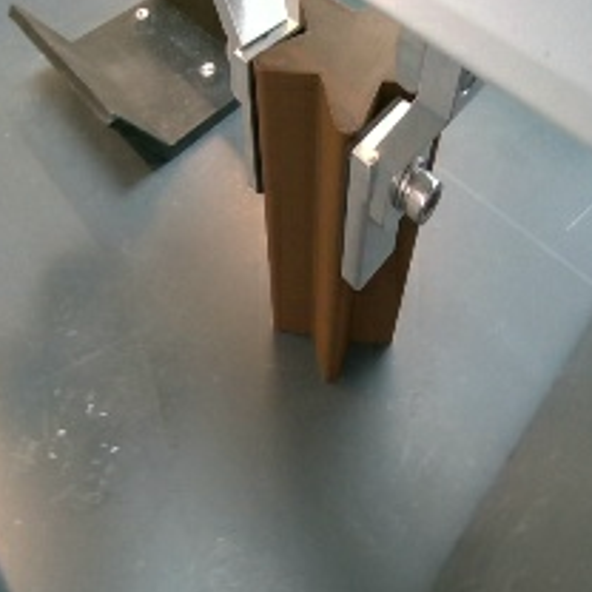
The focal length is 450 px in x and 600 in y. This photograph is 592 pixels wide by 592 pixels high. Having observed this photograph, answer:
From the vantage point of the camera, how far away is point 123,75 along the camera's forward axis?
28.4cm

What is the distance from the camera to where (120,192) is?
245 millimetres

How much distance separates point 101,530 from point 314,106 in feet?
0.45

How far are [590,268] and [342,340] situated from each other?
13.2cm

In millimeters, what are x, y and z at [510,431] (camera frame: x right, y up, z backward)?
(87, -41, -178)

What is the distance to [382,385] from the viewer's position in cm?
18.8

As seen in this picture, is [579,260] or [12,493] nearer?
[12,493]

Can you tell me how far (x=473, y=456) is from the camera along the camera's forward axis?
6.83 inches

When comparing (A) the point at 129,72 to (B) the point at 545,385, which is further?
(A) the point at 129,72

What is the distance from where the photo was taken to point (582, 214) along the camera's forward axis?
0.23 metres

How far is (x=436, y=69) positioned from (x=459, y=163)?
0.16 metres

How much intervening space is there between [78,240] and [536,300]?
22.8 centimetres

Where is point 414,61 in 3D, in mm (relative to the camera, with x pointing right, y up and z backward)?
(28, 42, -106)

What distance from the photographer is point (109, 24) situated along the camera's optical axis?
1.023ft

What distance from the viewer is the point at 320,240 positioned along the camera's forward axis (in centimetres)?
15.5

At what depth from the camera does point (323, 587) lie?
15.4cm

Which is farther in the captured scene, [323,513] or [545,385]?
[545,385]

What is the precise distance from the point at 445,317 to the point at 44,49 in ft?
0.80

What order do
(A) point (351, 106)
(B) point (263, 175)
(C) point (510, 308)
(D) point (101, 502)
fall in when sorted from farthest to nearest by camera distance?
(C) point (510, 308), (D) point (101, 502), (B) point (263, 175), (A) point (351, 106)

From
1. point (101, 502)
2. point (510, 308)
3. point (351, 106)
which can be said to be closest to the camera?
point (351, 106)

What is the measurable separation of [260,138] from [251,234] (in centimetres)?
9.0

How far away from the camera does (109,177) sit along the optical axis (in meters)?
0.25

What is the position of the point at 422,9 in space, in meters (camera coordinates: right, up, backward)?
(0.022, 0.037, -0.077)
